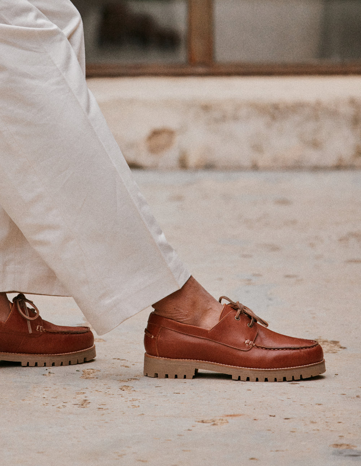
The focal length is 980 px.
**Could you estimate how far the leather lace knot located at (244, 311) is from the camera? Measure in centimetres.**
161.9

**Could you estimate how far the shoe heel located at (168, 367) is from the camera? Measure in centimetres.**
160.4

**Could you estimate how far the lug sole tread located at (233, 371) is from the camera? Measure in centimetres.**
159.2

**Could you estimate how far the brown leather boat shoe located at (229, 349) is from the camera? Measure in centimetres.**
159.6

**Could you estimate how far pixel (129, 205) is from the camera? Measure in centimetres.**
154.8

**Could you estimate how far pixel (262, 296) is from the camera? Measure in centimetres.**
211.0

